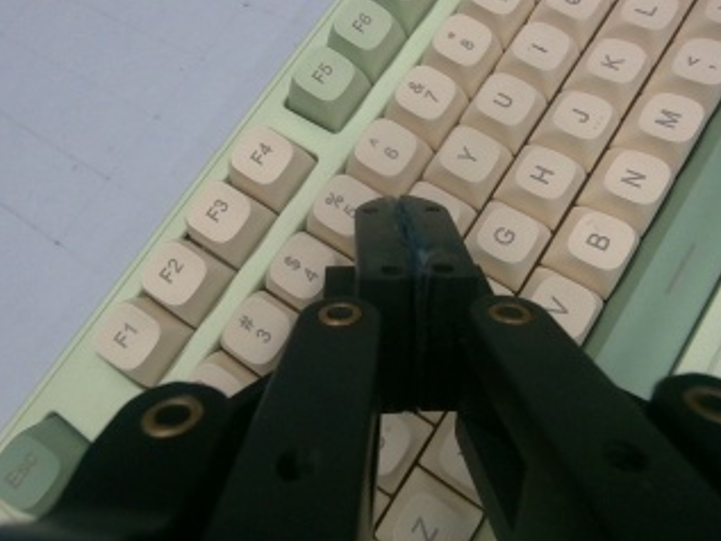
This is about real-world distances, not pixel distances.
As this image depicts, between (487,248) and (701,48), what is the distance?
0.078 meters

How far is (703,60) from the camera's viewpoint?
0.123 meters

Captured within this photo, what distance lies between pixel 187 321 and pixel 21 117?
14.7cm

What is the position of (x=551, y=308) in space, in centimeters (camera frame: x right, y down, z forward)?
(4.4, 0.9, 11.1)

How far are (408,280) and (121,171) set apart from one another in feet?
0.486

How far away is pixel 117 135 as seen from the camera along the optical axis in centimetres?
19.4

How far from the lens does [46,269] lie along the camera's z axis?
0.590ft

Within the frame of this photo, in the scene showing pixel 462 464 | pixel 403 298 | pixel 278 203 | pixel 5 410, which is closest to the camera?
pixel 403 298

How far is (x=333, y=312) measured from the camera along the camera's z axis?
3.13 inches

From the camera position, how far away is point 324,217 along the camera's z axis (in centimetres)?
12.4

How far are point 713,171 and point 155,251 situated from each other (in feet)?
0.459

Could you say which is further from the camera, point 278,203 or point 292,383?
point 278,203

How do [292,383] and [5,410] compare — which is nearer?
[292,383]

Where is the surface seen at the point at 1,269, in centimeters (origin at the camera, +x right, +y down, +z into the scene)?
(-13.3, 0.0, 18.4)

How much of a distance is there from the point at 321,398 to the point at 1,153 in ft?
0.691

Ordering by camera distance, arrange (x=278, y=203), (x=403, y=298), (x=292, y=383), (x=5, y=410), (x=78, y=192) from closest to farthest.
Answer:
1. (x=292, y=383)
2. (x=403, y=298)
3. (x=278, y=203)
4. (x=5, y=410)
5. (x=78, y=192)

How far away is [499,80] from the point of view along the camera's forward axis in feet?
0.428

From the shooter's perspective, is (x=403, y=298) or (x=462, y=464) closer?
(x=403, y=298)

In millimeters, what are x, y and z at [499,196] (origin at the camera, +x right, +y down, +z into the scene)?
(36, -19, 125)

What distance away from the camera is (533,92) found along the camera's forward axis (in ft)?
0.421

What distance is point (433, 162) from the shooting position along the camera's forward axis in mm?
128

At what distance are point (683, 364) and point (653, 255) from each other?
0.085ft

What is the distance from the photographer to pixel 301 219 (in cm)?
13.1
